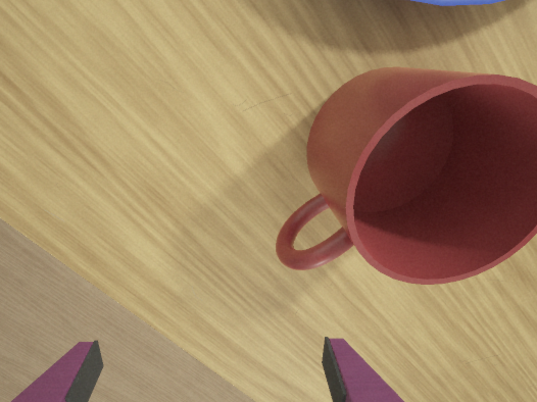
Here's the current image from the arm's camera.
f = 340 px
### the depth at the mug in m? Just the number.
0.206

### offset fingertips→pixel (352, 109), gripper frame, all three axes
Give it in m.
right by 0.062, up by 0.079, forward by 0.062

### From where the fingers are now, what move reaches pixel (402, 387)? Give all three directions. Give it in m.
right by 0.151, down by 0.159, forward by 0.110

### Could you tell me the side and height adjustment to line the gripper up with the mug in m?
right by 0.128, up by 0.037

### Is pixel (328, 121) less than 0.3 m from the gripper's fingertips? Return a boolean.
true

